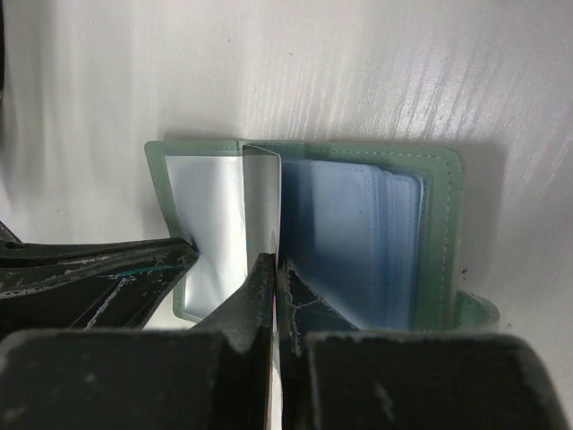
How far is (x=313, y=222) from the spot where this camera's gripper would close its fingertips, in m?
0.021

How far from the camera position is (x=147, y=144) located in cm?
21.7

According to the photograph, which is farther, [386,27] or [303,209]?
[303,209]

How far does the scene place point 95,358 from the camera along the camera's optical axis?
32mm

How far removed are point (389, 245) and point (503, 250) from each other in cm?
3.4

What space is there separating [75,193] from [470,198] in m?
0.274

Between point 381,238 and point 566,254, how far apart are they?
0.053 meters

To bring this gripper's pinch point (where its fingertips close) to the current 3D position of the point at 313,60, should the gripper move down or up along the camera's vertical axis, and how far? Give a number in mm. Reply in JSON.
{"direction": "up", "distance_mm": 74}

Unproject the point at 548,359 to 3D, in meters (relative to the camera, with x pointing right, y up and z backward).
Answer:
(0.078, -0.043, -0.115)

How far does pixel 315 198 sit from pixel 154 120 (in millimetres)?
112

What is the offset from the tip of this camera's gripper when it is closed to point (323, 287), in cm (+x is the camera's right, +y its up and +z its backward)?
(1.9, -1.2, -0.7)

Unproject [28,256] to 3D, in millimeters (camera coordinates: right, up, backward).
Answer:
(-113, -18, -166)

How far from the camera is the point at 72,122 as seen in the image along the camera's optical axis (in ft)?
0.881

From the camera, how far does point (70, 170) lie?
0.938ft

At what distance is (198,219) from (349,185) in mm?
88

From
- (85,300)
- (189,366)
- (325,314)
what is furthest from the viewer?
(85,300)

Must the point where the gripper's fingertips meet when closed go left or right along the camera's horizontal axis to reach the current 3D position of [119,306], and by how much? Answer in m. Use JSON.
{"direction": "left", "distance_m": 0.076}

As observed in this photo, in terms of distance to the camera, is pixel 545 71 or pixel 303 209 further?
pixel 303 209

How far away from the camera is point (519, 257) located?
0.114 meters

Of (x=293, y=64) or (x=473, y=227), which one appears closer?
(x=473, y=227)

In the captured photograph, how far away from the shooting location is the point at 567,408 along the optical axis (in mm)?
114

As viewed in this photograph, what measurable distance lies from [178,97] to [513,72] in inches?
5.78

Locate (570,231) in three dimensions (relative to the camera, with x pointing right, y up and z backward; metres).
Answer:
(0.077, -0.004, -0.105)

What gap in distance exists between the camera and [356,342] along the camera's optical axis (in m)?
0.033

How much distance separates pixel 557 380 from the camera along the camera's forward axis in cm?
11.4

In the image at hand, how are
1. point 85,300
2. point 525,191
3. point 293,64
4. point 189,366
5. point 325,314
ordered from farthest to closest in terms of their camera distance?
point 85,300, point 293,64, point 525,191, point 325,314, point 189,366

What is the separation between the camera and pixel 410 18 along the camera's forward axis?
11.9cm
